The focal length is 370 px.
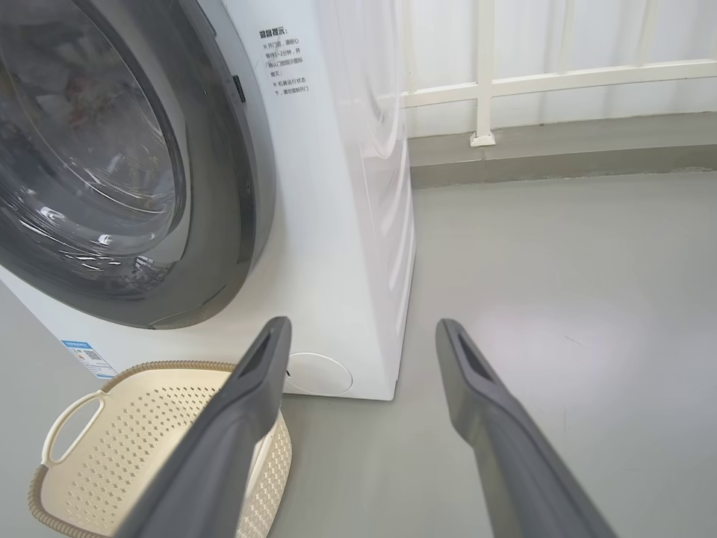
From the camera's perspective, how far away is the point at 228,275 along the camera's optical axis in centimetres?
35.0

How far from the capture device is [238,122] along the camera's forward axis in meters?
0.260

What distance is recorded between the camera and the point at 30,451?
58.9cm

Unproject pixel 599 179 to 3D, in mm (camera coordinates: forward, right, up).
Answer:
(949, 630, 233)

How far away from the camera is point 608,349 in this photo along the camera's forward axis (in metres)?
0.545

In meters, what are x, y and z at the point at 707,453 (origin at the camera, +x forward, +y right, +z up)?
(0.405, 0.400, -0.211)

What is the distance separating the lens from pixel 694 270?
25.12 inches

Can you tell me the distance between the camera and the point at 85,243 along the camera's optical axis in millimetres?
423

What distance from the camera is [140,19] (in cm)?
24.0

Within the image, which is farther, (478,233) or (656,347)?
(478,233)

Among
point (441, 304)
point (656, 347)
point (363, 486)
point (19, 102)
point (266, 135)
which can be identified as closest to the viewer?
point (266, 135)

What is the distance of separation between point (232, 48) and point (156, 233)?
0.216m

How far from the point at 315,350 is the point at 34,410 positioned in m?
0.615

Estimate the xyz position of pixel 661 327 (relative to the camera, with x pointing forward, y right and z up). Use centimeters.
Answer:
(55.8, 46.7, -9.1)

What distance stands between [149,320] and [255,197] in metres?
0.249

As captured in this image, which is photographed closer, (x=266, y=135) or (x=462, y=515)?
(x=266, y=135)

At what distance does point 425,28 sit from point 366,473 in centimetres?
100.9

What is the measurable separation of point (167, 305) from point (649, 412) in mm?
602

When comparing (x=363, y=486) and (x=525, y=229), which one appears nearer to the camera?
(x=363, y=486)

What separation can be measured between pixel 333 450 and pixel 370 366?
133 millimetres

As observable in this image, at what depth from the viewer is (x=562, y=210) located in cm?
87.2

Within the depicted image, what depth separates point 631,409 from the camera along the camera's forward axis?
1.522 ft

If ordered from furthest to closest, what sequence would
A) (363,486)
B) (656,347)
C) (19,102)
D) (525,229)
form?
(525,229)
(656,347)
(363,486)
(19,102)
